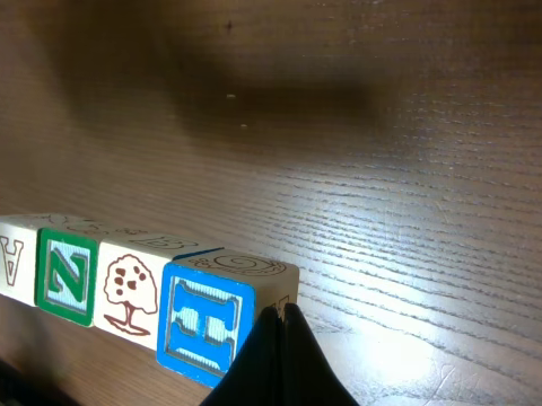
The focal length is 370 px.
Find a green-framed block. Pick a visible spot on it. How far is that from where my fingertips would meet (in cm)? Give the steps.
Where the fingertips would meet: pixel (270, 335), depth ≈ 9.5 cm
Green-framed block: pixel (67, 249), depth ≈ 12.4 cm
Ahead = object depth - fingertip depth = 12.4 - 9.5 = 2.9 cm
Right of the fingertips ≈ -6.9 cm
Down from the fingertips ≈ -1.8 cm
Total distance = sqrt(ahead^2 + right^2 + down^2) = sqrt(2.9^2 + (-6.9)^2 + (-1.8)^2) = 7.7 cm
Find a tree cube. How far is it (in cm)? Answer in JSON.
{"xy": [134, 255], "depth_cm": 11.0}
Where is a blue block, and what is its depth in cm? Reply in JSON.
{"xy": [208, 300], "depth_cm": 9.8}
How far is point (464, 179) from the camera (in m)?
0.16
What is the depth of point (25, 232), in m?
0.13
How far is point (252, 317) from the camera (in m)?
0.09
